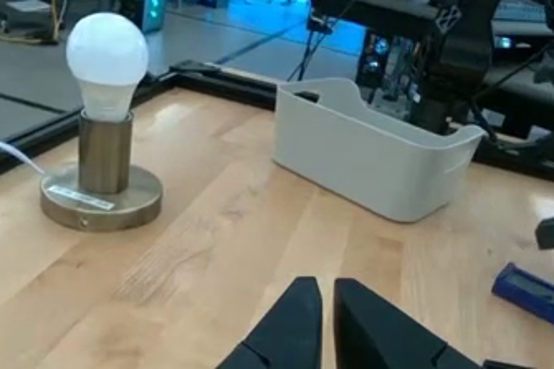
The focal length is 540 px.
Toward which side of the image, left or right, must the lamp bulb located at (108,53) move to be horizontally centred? right
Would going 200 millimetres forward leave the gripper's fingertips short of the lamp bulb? yes
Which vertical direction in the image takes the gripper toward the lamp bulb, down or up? up
